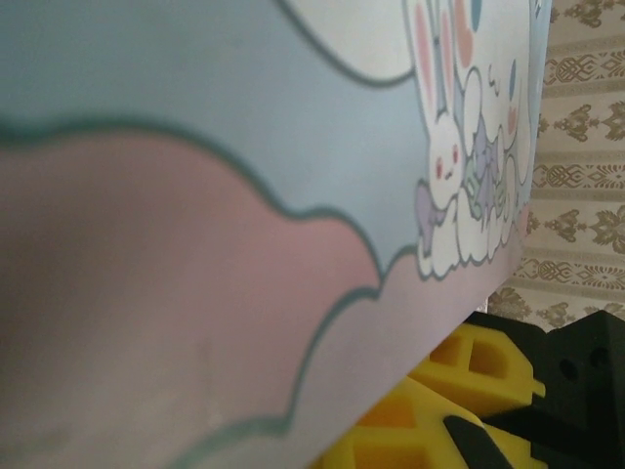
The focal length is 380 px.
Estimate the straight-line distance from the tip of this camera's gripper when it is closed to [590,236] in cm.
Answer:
57.2

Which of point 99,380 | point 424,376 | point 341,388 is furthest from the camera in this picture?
point 424,376

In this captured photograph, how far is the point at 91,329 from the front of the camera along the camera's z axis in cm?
3.2

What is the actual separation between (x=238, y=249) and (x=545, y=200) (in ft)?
2.00

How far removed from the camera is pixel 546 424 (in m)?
0.10

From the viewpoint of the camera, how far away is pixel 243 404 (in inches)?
1.65

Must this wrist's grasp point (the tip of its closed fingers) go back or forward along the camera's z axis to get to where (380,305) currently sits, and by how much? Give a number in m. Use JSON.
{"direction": "back", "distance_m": 0.032}

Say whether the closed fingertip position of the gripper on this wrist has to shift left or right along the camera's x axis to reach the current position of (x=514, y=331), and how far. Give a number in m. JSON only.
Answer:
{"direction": "right", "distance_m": 0.058}

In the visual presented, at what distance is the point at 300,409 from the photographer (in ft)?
0.16

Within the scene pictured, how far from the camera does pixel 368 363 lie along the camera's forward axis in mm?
61

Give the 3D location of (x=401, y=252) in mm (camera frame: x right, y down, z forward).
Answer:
(15, 3, 65)

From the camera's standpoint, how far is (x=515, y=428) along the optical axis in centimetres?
10.5

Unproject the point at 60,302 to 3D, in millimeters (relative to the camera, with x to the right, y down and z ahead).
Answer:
(-21, 5, 30)

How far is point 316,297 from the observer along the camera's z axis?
5.0 cm

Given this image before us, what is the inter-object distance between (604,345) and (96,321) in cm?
13.4

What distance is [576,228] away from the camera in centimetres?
52.8

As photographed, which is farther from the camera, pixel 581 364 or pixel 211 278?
pixel 581 364

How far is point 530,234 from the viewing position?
0.56 meters

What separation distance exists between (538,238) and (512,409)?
53.5cm

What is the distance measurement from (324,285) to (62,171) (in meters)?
0.03

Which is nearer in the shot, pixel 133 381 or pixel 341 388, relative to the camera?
pixel 133 381

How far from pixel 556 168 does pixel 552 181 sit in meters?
0.02

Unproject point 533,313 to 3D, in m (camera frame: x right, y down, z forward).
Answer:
(0.335, 0.120, 0.580)

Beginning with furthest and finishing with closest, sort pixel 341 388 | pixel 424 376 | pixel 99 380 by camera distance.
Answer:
pixel 424 376
pixel 341 388
pixel 99 380

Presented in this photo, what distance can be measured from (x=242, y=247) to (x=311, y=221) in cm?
1.1

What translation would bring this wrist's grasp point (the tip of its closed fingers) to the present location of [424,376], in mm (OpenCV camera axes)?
(27, 3, 6)

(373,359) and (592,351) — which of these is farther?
(592,351)
